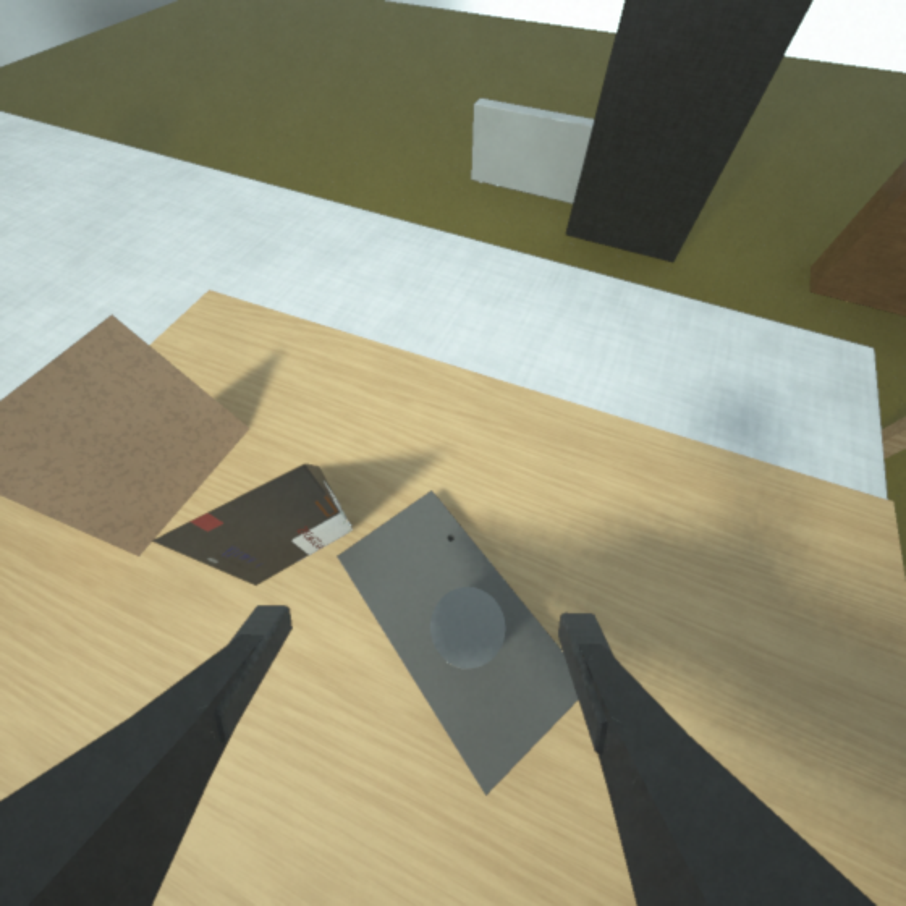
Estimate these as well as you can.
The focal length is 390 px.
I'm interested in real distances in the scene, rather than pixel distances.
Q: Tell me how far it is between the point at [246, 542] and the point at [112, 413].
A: 118 mm.
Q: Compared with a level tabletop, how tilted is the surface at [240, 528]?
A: 90 degrees.
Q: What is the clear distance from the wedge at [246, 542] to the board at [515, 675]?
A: 12 mm.
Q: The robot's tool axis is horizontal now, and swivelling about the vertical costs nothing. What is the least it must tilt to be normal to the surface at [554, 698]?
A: 90 degrees.
